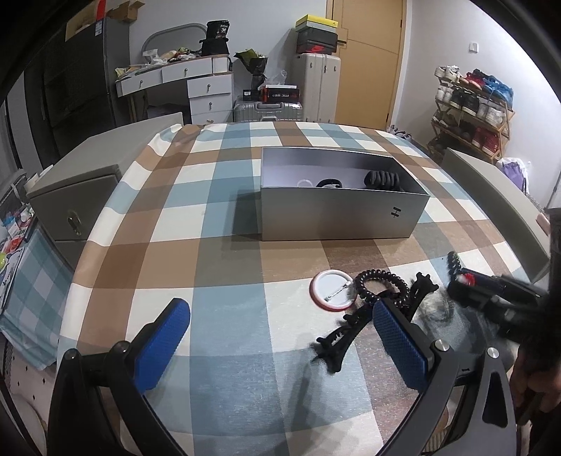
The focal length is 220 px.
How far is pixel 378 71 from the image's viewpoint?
5.204 feet

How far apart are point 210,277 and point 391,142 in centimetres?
57.4

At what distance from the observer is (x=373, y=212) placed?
0.20 m

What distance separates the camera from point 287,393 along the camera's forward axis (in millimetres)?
121

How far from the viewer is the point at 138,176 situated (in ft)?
1.01

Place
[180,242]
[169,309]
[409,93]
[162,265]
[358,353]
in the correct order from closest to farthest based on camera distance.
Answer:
1. [169,309]
2. [358,353]
3. [162,265]
4. [180,242]
5. [409,93]

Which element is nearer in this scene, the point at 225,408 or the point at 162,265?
the point at 225,408

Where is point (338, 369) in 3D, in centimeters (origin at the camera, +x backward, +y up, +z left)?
(-12.8, -9.2, -4.0)

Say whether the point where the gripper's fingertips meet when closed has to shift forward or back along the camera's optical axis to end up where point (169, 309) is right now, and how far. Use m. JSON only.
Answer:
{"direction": "back", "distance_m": 0.041}

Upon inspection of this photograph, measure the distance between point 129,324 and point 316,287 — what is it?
6.70 inches

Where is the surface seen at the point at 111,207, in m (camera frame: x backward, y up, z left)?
(-0.237, 0.046, 0.243)

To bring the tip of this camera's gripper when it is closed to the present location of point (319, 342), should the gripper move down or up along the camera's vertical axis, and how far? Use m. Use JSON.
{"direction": "down", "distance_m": 0.044}

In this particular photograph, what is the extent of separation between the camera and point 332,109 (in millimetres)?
1467

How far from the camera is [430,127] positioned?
4.912 feet

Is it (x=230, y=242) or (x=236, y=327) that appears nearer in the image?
(x=236, y=327)

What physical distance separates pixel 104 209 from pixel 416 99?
8.385 ft

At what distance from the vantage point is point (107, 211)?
229 mm

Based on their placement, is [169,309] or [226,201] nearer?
[169,309]

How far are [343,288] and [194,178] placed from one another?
0.27 metres

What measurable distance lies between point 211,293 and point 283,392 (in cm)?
10.1

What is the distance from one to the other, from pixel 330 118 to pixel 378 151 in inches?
53.14

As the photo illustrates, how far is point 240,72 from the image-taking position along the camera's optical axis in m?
1.47

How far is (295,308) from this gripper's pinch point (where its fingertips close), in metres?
0.05

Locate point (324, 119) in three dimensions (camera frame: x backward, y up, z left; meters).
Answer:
(-1.528, 0.968, -0.354)

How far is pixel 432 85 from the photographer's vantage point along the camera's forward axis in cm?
126.2

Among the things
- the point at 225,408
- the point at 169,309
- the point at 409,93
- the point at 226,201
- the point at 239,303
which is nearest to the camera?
the point at 169,309

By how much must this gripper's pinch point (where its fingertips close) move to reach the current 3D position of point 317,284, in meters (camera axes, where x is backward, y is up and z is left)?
(-0.053, -0.004, -0.032)
